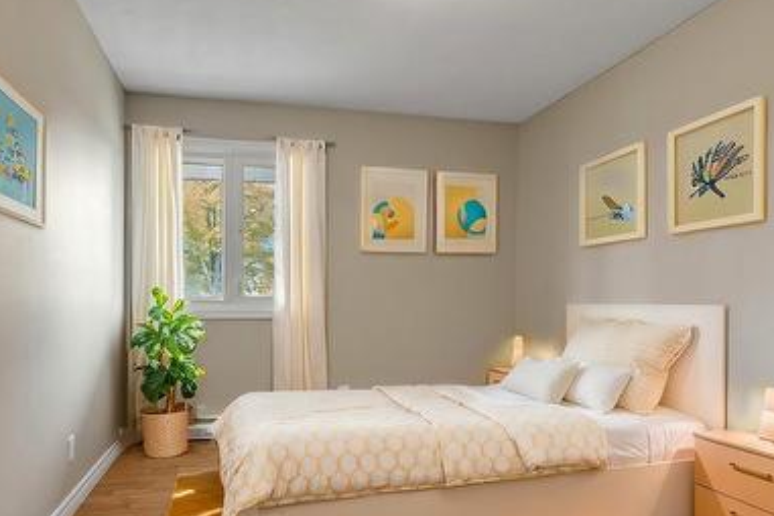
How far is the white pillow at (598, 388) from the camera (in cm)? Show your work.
Endpoints: (576, 376), (622, 393)
Real size ~ 27.2 cm
Size in the image = sqrt((622 - 576)**2 + (393 - 376)**2) = 49 px
Focal length ~ 490 px
Distance = focal length * real size / size in the image = 490 * 27.2 / 49 = 272.0 cm
